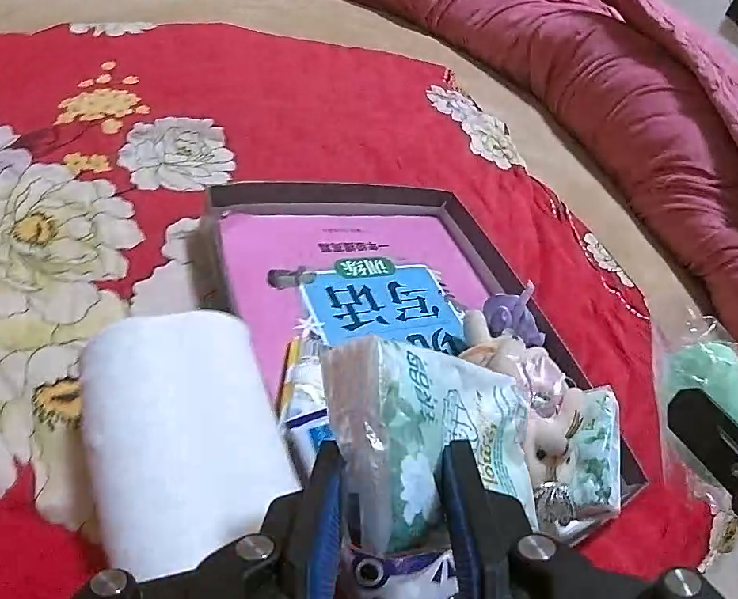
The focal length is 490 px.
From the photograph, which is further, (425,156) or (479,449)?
(425,156)

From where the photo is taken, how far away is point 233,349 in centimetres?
20.8

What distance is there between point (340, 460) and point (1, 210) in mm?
360

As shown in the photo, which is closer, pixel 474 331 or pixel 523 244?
pixel 474 331

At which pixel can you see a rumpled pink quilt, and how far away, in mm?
(641,110), 643 mm

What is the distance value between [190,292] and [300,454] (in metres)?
0.14

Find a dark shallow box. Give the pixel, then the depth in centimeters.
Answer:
(459, 209), 42.9 centimeters

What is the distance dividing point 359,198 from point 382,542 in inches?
13.07

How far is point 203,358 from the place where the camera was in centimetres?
19.4

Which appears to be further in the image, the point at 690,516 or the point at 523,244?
the point at 523,244

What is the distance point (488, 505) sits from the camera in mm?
88

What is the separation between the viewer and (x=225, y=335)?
20.9cm

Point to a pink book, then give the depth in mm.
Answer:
[340, 268], 358 mm

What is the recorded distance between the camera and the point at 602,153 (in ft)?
2.44

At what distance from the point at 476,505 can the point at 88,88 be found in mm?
538

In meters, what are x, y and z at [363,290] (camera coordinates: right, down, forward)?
(-0.004, -0.007, 0.353)

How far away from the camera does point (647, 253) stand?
1.958 ft

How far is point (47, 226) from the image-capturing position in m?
0.30

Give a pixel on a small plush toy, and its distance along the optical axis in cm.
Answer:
(550, 442), 22.5 cm

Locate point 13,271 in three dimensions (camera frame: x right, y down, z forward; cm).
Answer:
(-24.3, -2.3, 26.7)

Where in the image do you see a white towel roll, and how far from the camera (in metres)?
(182, 434), 0.168 metres

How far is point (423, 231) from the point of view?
0.43m

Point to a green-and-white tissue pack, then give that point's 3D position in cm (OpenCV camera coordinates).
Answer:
(420, 411), at (1.2, 2.6, 11.0)
